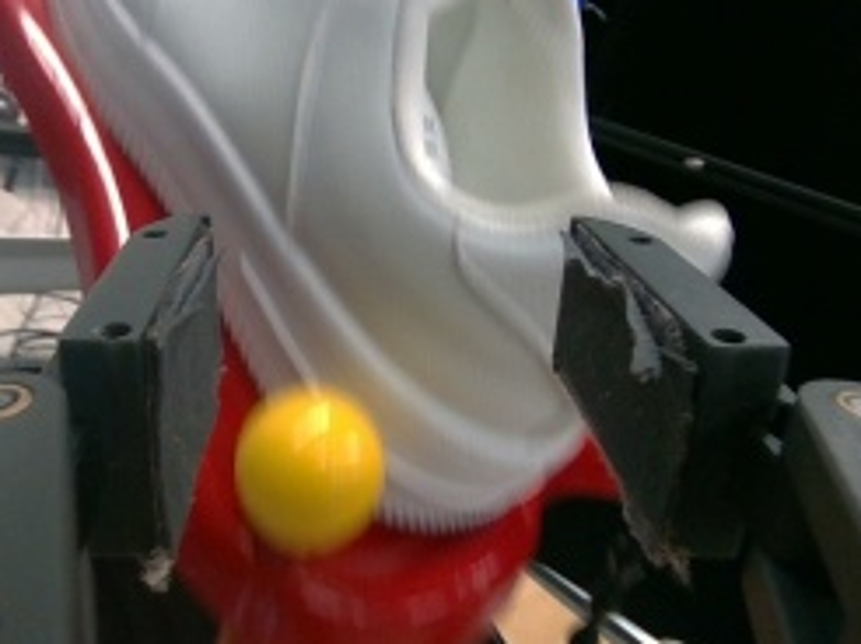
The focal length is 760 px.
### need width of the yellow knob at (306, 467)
That'd be about 3.1 cm.

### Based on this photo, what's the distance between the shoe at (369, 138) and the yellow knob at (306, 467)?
That's roughly 7.5 cm.

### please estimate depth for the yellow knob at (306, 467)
Somewhere near 15.5 cm.

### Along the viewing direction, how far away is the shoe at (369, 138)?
It's roughly 17.5 cm from the lens.

